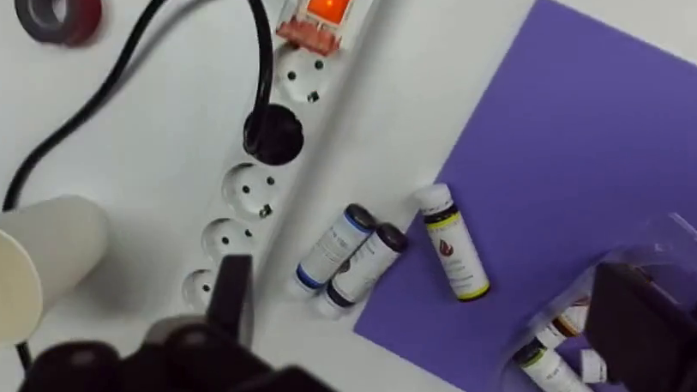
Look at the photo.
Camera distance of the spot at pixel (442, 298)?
approximately 44.4 cm
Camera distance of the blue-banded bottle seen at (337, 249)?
approximately 42.2 cm
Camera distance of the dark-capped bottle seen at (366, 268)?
approximately 42.3 cm
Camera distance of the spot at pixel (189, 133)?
approximately 43.9 cm
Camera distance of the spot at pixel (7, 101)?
approximately 45.6 cm
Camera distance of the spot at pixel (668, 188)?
approximately 39.9 cm
